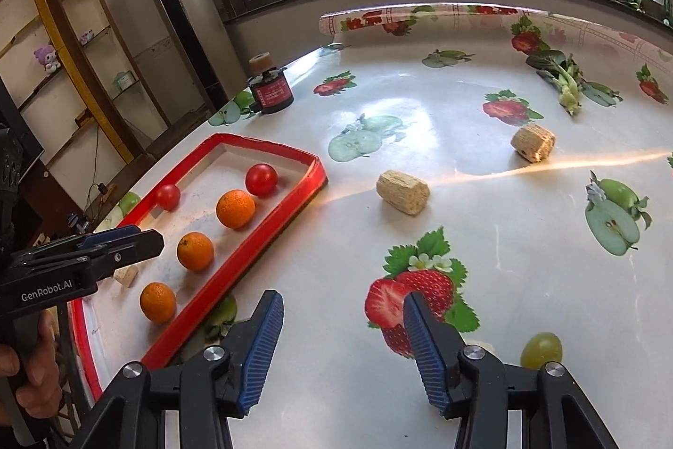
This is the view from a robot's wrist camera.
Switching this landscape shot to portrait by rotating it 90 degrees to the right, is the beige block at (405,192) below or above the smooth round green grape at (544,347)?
above

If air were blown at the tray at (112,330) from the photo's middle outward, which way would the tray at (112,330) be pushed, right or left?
left

